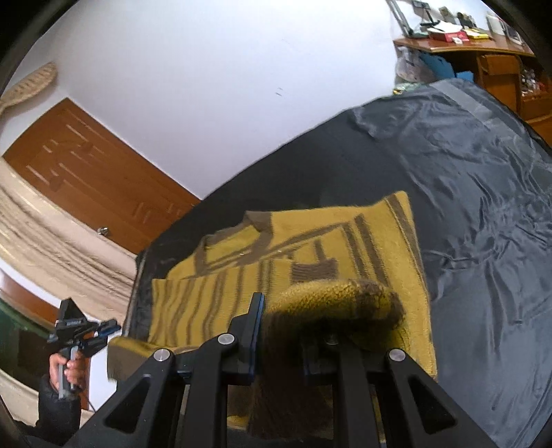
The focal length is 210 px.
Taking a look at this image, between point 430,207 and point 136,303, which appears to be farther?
point 136,303

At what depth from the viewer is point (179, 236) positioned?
576 mm

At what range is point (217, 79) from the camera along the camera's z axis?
1.08 meters

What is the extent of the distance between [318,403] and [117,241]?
148.4cm

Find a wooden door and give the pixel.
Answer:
[86, 172]

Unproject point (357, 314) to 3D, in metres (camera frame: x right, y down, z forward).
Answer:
(0.031, 0.029, 0.079)

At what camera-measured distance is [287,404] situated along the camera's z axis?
0.08 meters

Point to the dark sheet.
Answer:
(483, 207)

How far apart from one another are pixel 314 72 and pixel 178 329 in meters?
1.56

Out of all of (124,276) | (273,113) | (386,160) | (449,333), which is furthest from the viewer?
(273,113)

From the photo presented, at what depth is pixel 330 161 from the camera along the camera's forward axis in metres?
0.34

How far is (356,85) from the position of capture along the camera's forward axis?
1166mm

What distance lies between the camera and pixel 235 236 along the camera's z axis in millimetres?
381

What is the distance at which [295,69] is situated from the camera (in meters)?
1.08

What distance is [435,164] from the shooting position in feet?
0.70

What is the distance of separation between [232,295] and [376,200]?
0.23 metres

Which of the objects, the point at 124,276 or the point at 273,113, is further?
the point at 273,113

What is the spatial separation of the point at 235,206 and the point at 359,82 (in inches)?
56.33

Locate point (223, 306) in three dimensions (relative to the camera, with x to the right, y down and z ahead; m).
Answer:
(-0.079, 0.092, 0.285)

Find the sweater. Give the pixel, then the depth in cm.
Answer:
[311, 254], 24.3 cm
